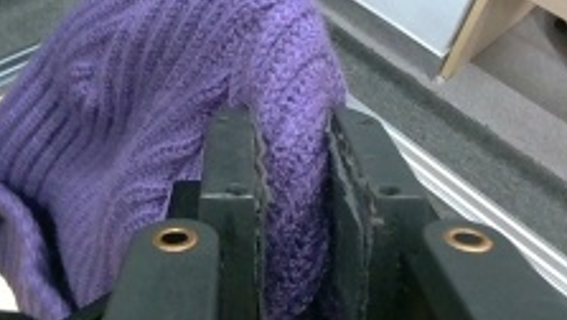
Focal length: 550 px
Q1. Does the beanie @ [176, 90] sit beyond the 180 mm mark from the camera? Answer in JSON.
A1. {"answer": false}

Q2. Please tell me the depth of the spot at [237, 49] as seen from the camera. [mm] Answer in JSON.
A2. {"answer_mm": 120}

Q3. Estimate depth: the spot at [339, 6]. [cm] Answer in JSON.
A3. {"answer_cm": 166.5}

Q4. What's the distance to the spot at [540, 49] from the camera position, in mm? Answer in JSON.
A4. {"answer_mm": 1700}

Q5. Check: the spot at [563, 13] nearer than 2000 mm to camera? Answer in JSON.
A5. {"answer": true}

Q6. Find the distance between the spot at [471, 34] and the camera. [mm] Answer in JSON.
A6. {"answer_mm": 1450}

